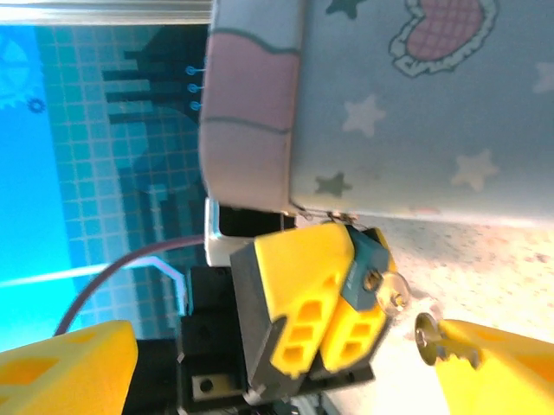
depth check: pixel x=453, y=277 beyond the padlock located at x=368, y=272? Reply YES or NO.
YES

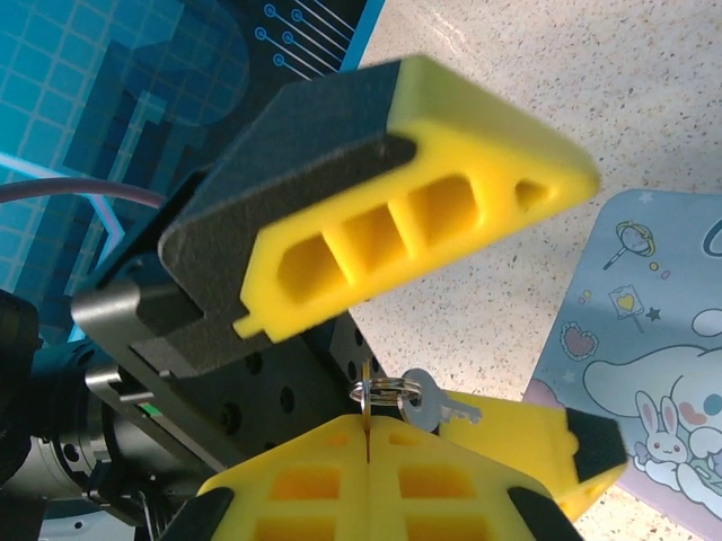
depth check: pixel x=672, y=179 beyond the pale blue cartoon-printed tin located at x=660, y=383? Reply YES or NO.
YES

